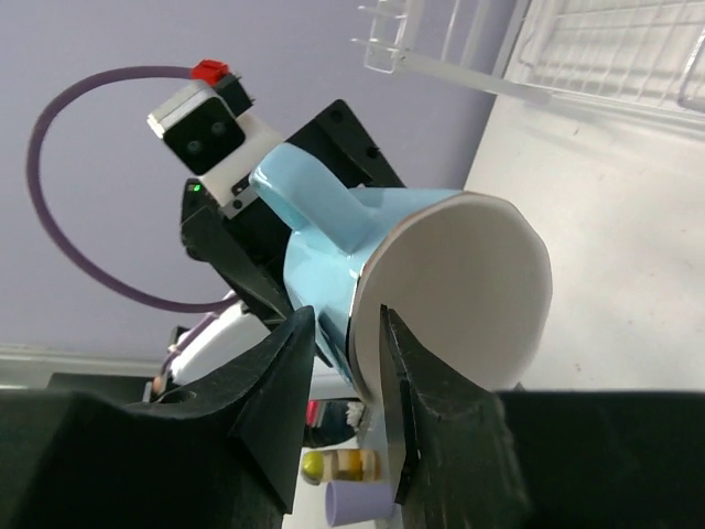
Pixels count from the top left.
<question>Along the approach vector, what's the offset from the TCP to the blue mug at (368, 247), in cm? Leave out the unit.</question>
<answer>0.7</answer>
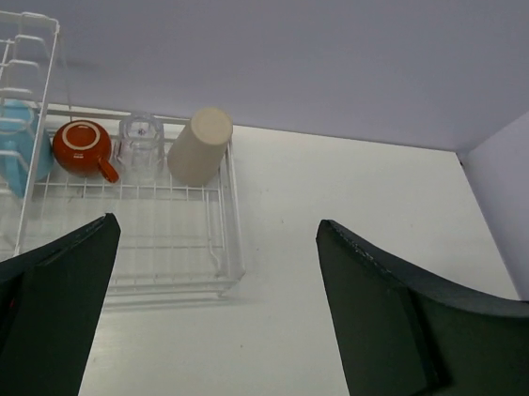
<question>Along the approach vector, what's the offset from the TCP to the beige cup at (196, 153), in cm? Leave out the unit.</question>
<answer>28.3</answer>
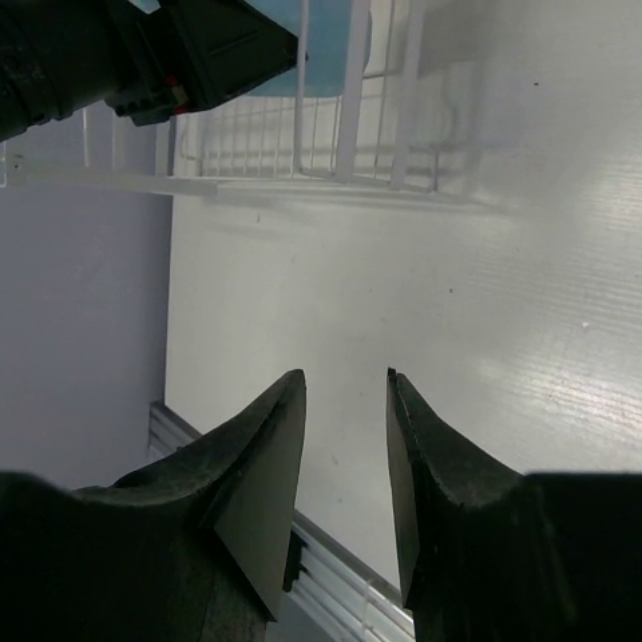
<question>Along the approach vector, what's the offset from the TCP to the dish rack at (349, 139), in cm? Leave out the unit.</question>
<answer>23.5</answer>
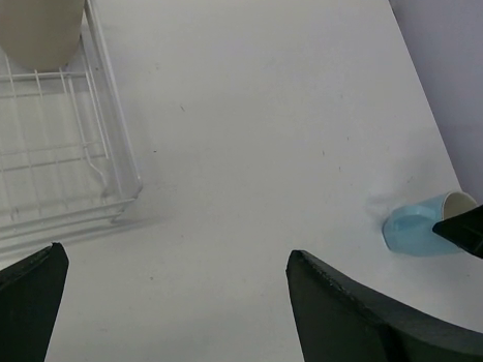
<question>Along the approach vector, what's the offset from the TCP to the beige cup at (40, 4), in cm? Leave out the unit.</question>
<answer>26.5</answer>
